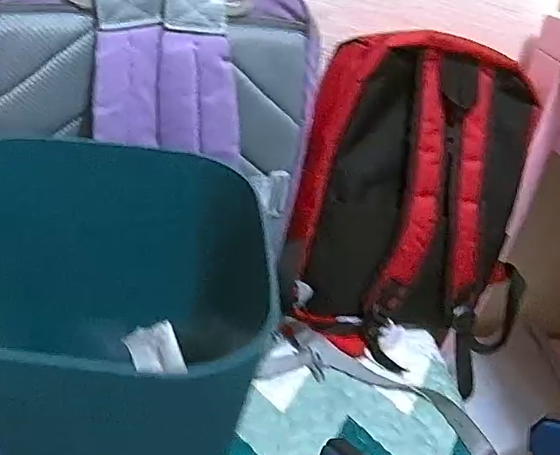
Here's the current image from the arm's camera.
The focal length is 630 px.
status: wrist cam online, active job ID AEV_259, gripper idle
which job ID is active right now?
AEV_259
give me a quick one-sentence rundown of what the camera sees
A teal bin with a white scrap in it stands in front of a purple and grey backpack, with a red and black backpack beside it and a teal-and-white patterned fabric below.
how far between the purple backpack located at (143, 66) and point (21, 178)
In centimeters, please. Answer in JSON.
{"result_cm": 13.0}
Any idea how far the teal waste bin located at (67, 411) is from the red backpack located at (412, 159) (centimeters)? Answer in JSON.
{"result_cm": 51.0}
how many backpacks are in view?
There are two backpacks.
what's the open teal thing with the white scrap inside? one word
Bin
